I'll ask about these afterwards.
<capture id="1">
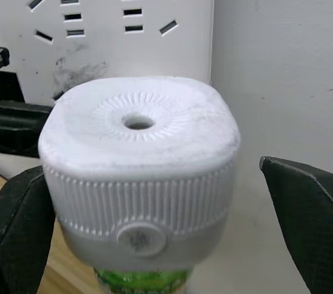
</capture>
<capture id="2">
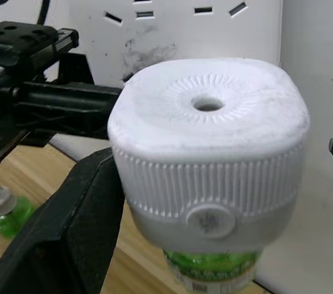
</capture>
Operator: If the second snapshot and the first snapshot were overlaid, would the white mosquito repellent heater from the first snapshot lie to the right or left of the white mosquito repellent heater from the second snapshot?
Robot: left
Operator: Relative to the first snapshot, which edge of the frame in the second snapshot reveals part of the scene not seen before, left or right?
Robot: left
